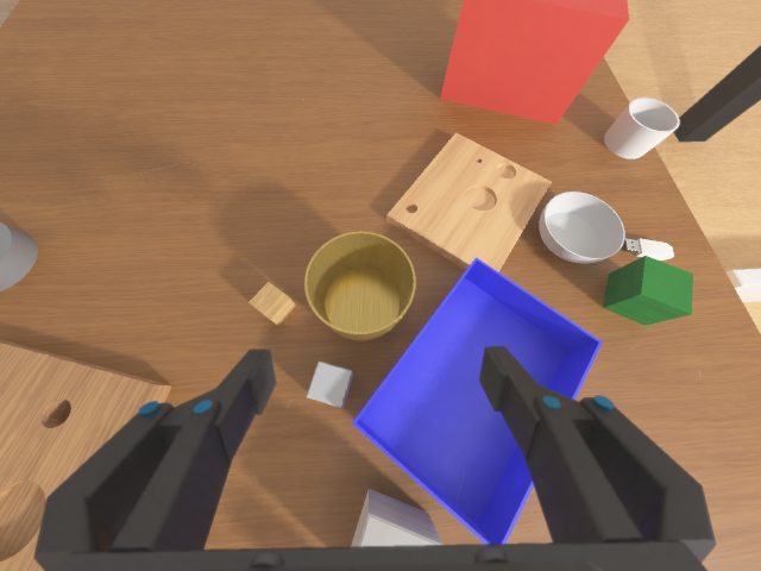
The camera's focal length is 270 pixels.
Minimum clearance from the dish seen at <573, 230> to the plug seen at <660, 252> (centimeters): 2 centimetres
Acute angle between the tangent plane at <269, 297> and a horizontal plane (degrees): 0°
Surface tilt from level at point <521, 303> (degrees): 90°
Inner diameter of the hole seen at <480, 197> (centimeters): 3 centimetres
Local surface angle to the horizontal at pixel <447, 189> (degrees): 0°
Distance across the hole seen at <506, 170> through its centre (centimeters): 2 centimetres
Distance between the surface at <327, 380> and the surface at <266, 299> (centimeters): 8 centimetres
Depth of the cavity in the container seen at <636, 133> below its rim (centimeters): 3 centimetres
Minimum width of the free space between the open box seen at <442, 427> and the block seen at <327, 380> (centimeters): 1 centimetre
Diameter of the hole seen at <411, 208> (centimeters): 1 centimetre
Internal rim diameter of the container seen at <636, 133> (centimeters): 5 centimetres
